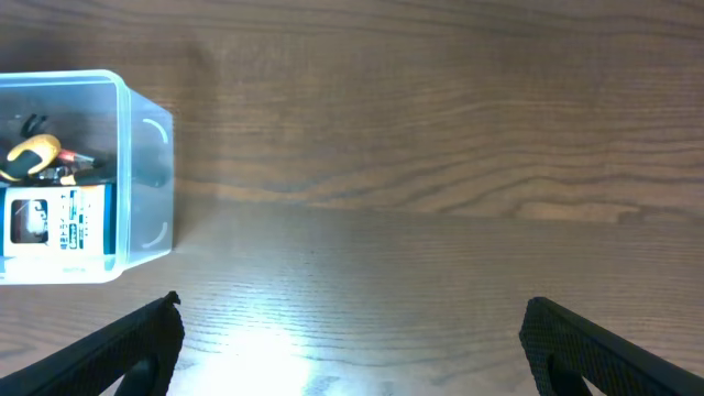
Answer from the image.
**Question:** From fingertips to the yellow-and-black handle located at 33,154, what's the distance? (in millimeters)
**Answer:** The separation between the fingertips and the yellow-and-black handle located at 33,154 measures 433 mm.

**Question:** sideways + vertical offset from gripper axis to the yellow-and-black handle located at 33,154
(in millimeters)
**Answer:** Aligning the claw with the yellow-and-black handle located at 33,154 in the gripper's frame takes 330 mm left and 42 mm down.

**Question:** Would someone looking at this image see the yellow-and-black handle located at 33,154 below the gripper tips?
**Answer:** No.

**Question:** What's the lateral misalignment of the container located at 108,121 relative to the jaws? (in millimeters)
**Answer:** Measured left/right from the fingertips, the container sits 278 mm left.

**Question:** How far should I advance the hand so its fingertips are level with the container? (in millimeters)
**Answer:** The container lies ahead of the gripper tips, along the gripper axis, by 331 mm.

